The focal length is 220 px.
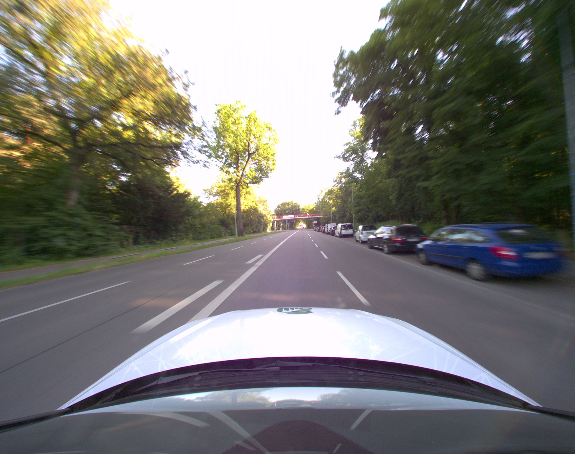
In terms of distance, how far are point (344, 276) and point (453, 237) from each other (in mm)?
3724

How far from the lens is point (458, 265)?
6.45 meters

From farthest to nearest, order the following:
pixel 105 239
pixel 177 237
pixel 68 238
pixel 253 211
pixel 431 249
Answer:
pixel 253 211, pixel 177 237, pixel 105 239, pixel 68 238, pixel 431 249

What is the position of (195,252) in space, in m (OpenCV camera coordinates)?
(-6.43, 1.75, 14.33)

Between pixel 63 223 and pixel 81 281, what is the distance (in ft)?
27.5

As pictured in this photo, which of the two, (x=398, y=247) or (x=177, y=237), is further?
(x=177, y=237)

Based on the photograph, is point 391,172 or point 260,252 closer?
point 260,252

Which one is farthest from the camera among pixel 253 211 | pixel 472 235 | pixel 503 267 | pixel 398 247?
pixel 253 211

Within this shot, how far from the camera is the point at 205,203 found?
40808 millimetres

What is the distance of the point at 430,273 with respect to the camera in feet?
22.1

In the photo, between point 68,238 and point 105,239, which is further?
point 105,239

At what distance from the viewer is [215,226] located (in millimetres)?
34314

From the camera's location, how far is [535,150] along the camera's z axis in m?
8.80

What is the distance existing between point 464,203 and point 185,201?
2216 centimetres

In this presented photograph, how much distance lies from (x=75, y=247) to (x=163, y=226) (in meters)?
8.97

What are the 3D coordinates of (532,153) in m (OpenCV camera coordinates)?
(8.82, -2.63, 7.88)

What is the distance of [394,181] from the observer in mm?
14549

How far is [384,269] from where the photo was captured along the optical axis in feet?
24.2

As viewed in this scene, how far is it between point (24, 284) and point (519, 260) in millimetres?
13493

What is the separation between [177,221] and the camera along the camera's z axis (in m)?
19.9

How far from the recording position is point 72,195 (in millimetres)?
12501

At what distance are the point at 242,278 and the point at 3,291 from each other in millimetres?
6295

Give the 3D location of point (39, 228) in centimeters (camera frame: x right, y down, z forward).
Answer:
(-1286, 13, 1098)
